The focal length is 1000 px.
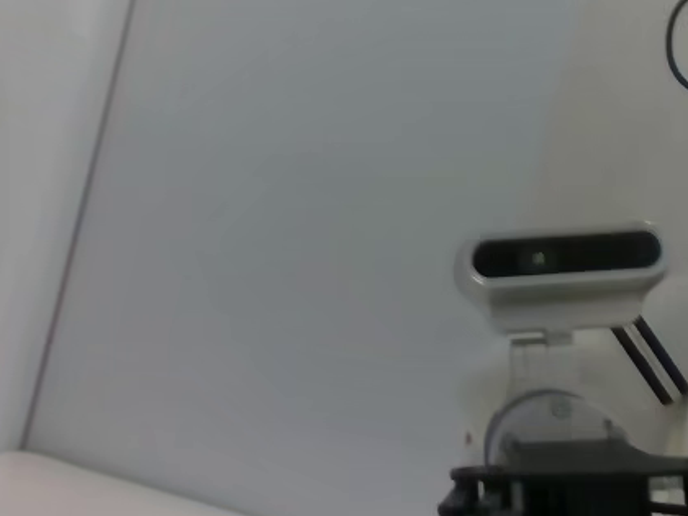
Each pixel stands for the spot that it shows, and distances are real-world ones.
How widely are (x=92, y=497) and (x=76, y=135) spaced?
1.013 ft

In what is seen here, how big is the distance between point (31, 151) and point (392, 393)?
35.9 centimetres

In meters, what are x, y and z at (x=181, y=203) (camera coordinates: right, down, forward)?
(-0.146, -0.049, 0.901)

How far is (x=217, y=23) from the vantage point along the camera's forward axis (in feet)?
2.951

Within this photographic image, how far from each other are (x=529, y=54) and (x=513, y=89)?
33mm

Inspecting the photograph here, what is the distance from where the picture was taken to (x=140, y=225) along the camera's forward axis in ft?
2.974

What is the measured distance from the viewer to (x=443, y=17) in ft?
2.835

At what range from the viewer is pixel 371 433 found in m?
0.865

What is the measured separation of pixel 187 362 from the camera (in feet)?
2.948

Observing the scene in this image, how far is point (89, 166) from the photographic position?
0.907 metres

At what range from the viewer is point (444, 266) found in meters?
0.855

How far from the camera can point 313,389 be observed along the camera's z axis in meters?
0.876

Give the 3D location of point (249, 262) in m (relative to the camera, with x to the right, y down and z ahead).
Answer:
(-0.083, 0.004, 0.889)

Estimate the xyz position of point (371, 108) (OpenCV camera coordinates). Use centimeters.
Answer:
(2.4, -13.2, 87.3)

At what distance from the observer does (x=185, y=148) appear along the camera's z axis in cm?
90.2

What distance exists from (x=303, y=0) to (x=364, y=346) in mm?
312

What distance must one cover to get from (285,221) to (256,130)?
87mm

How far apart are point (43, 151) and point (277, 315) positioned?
0.239m

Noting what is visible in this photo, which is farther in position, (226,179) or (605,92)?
(605,92)

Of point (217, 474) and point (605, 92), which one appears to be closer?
point (217, 474)

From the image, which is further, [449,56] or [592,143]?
[592,143]
